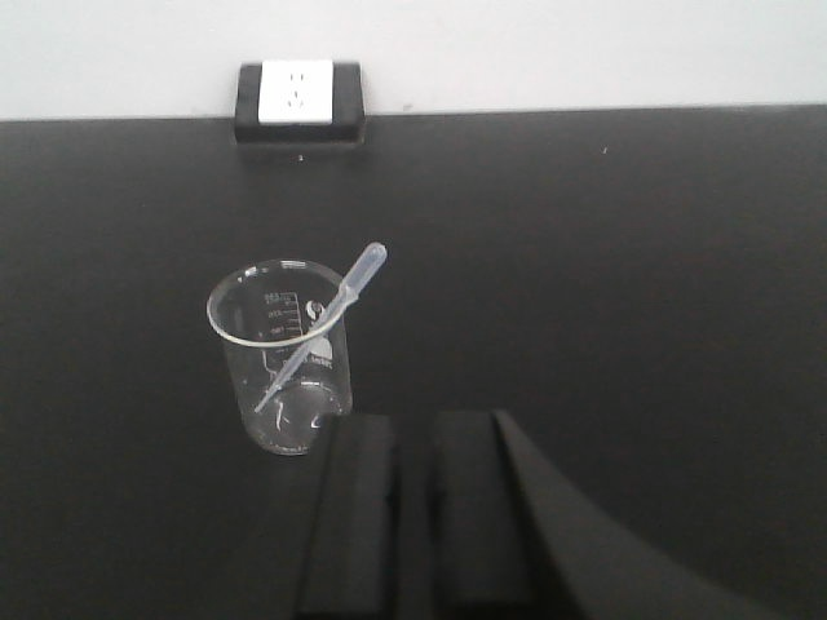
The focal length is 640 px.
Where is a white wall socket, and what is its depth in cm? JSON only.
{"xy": [297, 87], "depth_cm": 75.2}
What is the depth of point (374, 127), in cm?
78.1
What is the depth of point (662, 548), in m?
0.326
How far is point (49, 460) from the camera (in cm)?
38.1
